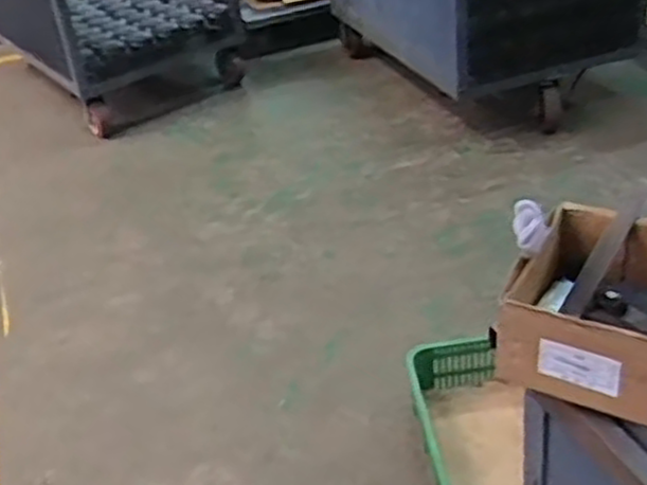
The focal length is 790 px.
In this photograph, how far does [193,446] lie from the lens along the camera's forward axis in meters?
1.832

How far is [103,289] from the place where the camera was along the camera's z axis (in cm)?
207.3

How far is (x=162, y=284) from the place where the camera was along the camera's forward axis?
84.80 inches

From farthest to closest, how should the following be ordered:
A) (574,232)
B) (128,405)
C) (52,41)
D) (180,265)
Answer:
1. (52,41)
2. (180,265)
3. (128,405)
4. (574,232)

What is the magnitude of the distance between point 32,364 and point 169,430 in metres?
0.349

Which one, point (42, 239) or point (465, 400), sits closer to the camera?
point (465, 400)

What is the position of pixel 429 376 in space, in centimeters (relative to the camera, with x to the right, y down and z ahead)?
(21.9, 27.6, 166.5)

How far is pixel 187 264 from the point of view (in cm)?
223.8

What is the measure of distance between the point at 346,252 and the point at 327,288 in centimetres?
14.0

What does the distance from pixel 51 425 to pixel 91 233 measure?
2.138 ft

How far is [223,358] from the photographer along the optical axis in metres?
1.996

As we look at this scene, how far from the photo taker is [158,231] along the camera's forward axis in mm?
2293

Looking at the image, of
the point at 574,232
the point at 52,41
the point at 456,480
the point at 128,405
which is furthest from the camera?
the point at 52,41

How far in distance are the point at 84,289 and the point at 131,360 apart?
26.1cm

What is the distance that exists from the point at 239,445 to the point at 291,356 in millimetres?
276

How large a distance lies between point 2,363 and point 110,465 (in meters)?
0.369

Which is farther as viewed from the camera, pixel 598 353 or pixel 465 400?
pixel 465 400

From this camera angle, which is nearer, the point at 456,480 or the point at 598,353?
the point at 598,353

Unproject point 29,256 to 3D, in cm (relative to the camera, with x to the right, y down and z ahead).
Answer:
(-80.4, 3.7, 216.4)

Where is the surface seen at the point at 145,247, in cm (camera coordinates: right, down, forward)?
(-50.1, 1.2, 223.1)

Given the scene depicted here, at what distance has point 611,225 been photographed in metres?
0.825

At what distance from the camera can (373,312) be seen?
1.961 m

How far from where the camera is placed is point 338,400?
1.749m
